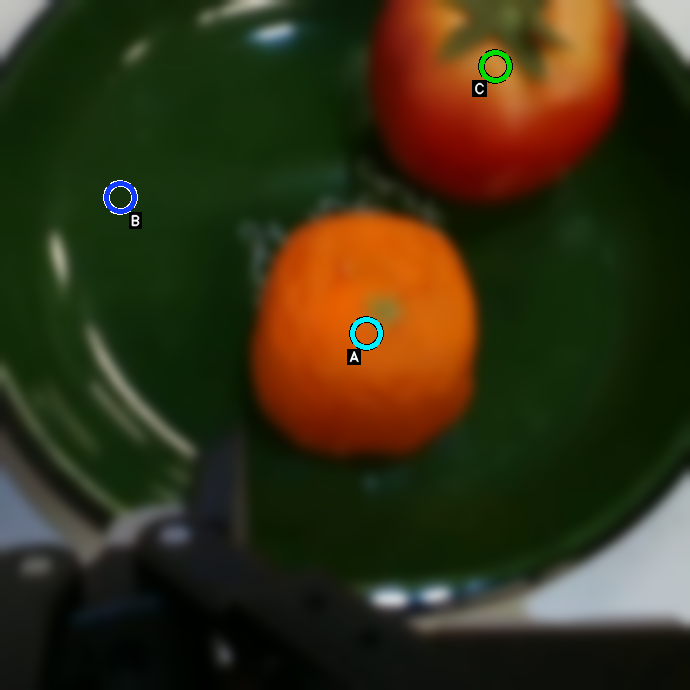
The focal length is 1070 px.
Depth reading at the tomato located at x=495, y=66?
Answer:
about 28.7 cm
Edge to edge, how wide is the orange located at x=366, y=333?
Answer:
about 5.8 cm
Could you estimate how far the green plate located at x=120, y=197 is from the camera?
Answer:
about 33.5 cm
